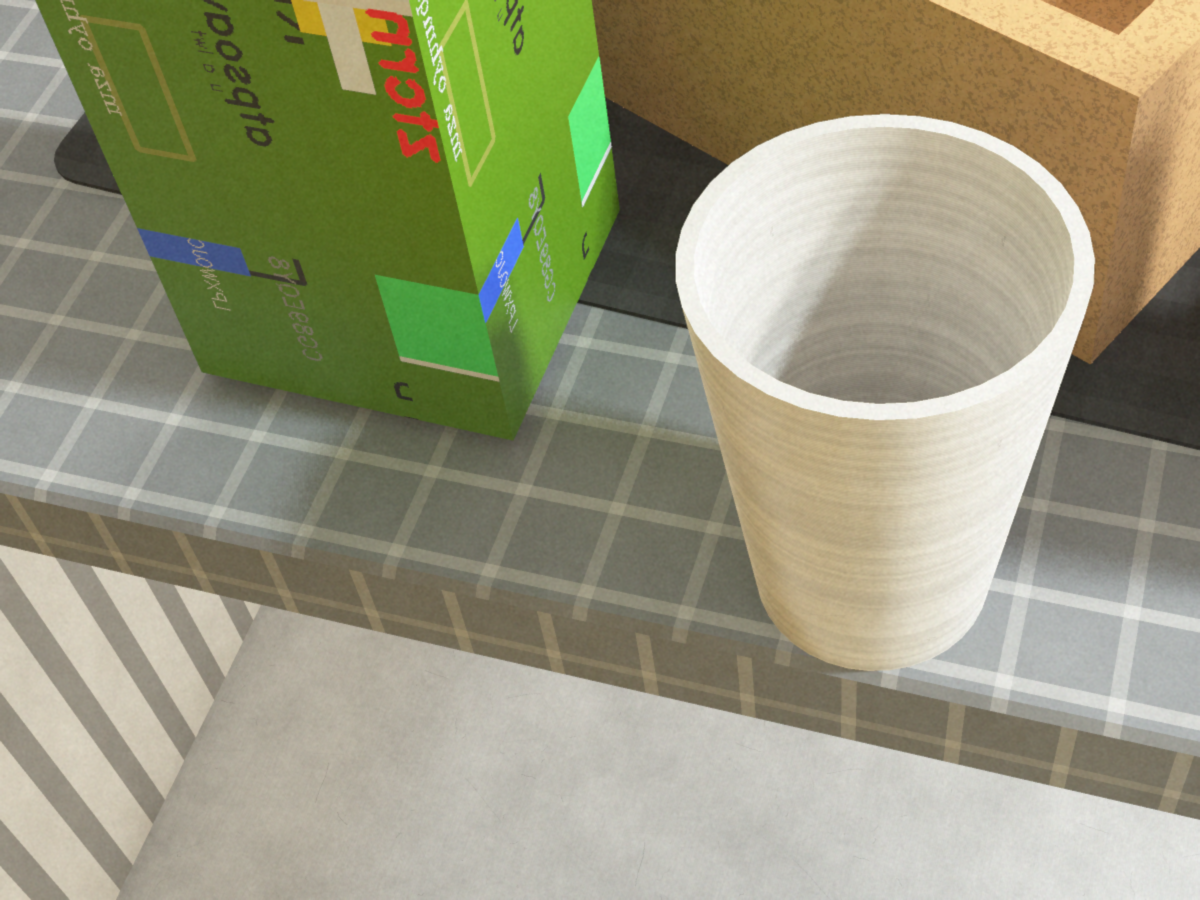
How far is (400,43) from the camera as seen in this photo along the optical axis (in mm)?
293

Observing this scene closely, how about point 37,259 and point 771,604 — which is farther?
point 37,259

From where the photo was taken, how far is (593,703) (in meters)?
1.25

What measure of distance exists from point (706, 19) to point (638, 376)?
8.1 centimetres

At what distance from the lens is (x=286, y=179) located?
0.33 meters

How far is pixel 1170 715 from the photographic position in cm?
32.6

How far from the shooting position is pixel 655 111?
0.43 meters

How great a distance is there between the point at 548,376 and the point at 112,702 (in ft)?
2.74

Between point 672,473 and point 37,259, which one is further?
point 37,259

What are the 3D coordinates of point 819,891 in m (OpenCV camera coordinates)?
(0.144, 0.289, 1.152)

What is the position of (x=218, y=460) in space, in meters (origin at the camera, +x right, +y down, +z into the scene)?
(-0.084, 0.002, 0.386)

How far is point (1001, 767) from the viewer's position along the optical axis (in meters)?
0.35

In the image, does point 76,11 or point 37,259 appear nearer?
point 76,11

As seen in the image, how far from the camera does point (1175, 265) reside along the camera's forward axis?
38.5 cm

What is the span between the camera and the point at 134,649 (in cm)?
116.2

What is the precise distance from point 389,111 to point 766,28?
0.11 meters

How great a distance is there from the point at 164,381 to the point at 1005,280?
0.20 meters
